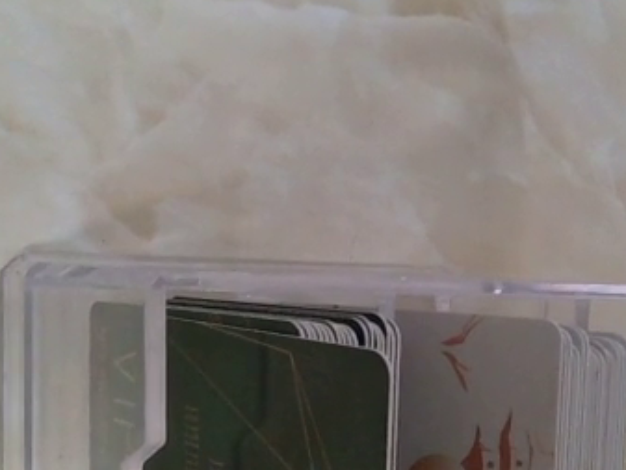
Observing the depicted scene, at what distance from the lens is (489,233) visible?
177 mm

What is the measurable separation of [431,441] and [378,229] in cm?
6.5

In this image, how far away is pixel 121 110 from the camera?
0.471 ft

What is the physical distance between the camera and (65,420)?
0.14 metres

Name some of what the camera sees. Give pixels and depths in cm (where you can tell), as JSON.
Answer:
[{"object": "credit cards", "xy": [279, 446], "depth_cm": 9.0}, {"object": "clear box", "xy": [38, 463]}, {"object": "desk", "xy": [316, 54], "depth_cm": 16.0}]

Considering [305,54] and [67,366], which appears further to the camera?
[305,54]

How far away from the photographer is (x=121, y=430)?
0.14m

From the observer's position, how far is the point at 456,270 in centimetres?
17.2

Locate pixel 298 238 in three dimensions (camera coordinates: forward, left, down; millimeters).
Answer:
(157, 3, 1)

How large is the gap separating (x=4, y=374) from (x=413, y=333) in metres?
0.08

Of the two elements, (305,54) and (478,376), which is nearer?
(478,376)

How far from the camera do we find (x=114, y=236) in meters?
0.14

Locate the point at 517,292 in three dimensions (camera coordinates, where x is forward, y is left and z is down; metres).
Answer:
(0.177, -0.050, 0.014)

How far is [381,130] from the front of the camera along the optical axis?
16.6 centimetres

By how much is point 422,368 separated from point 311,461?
1.11 inches

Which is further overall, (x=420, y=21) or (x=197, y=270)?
(x=420, y=21)

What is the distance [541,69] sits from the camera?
18.4 cm

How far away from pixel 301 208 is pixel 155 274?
34 millimetres
